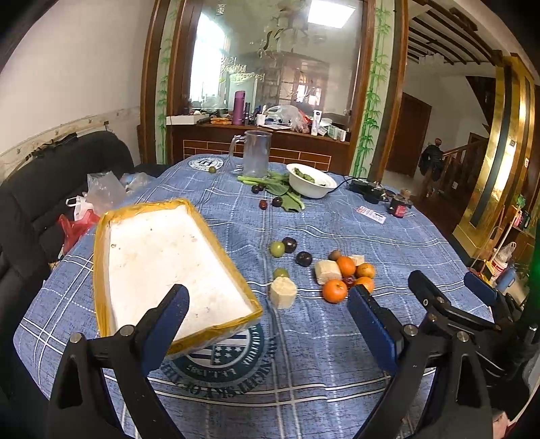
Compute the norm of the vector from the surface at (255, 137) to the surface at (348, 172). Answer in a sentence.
As the crow flies, the surface at (255, 137) to the surface at (348, 172) is 911 mm.
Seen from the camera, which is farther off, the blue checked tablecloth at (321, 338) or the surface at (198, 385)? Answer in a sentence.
Between the blue checked tablecloth at (321, 338) and the surface at (198, 385), the greater distance from the camera belongs to the blue checked tablecloth at (321, 338).
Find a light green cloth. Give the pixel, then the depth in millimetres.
I don't see the light green cloth anywhere in the frame.
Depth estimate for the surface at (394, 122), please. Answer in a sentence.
The surface at (394, 122) has a depth from the camera of 1030 mm.
